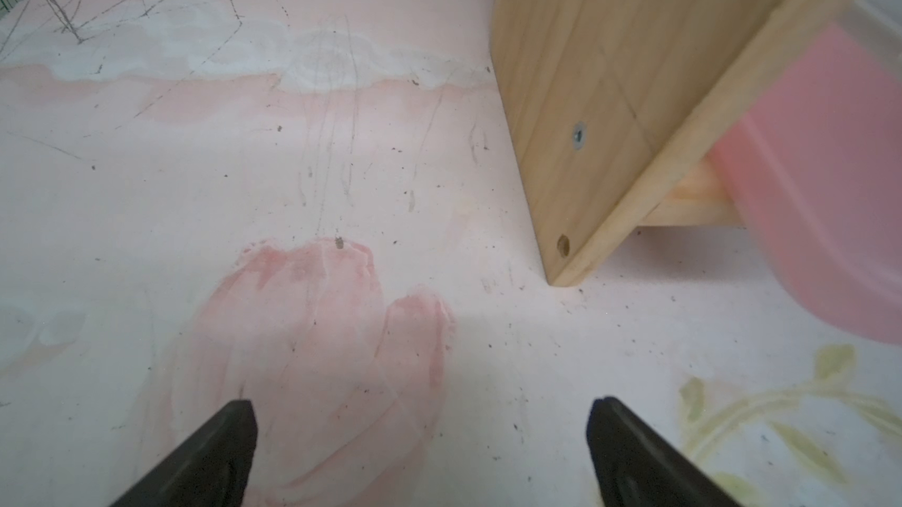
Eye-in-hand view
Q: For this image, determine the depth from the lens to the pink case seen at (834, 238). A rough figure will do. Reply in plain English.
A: In this image, the depth of the pink case is roughly 4 inches.
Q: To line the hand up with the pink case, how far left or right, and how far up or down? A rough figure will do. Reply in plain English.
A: To face the pink case head-on, the hand should translate 4 inches to the right and 2 inches up.
